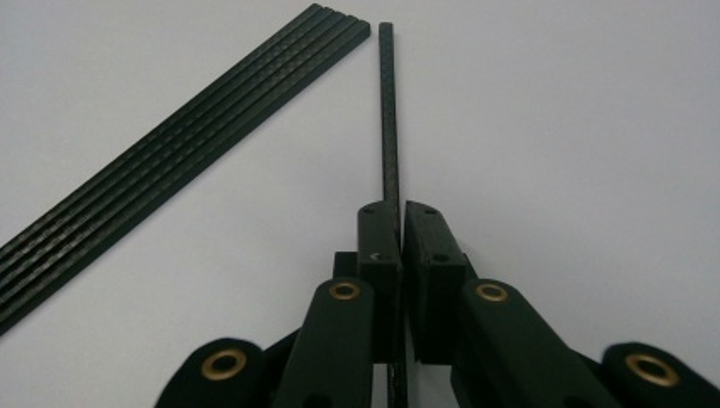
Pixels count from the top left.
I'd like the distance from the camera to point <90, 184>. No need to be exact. 13 cm.
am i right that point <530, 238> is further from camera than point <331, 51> No.
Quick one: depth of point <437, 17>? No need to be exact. 17 cm.
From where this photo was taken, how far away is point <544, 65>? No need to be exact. 15 cm.
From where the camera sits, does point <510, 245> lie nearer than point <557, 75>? Yes.
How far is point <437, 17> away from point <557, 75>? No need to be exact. 6 cm.
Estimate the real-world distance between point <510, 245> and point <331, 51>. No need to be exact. 11 cm.
